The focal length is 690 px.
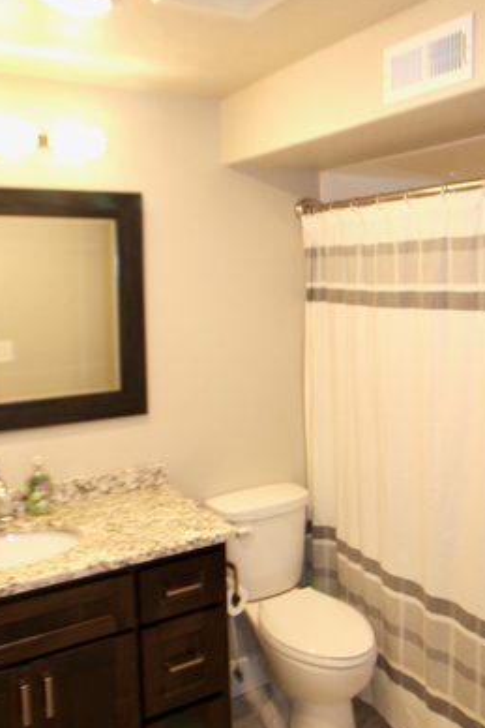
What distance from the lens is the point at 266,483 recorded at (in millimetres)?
2976

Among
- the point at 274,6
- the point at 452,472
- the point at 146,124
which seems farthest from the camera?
the point at 146,124

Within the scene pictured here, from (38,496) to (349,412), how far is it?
1.18m

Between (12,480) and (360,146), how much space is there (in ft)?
5.45

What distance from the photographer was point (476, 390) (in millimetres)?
2085

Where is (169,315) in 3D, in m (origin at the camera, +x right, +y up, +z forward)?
(-0.27, 0.19, 2.73)

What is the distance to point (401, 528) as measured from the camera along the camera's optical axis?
96.8 inches

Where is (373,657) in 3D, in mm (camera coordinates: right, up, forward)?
(450, -993, 2318)

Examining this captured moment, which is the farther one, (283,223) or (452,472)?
(283,223)

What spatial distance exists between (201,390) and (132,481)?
1.46ft

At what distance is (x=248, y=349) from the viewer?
290 centimetres

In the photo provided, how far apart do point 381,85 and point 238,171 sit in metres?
1.04

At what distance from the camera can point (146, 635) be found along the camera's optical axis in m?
2.14

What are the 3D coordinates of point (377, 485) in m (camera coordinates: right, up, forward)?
(0.52, -0.46, 2.59)

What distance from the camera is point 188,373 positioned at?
2781mm

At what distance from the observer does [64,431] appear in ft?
8.44

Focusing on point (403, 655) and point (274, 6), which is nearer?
point (274, 6)

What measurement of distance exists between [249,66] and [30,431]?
146 cm

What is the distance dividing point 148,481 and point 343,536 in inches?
32.2

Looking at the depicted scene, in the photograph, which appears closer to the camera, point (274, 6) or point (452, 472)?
point (274, 6)

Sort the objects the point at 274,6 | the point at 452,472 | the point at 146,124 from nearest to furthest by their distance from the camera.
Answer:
1. the point at 274,6
2. the point at 452,472
3. the point at 146,124

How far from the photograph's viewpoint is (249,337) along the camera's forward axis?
2903mm

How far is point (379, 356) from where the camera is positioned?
8.24 ft
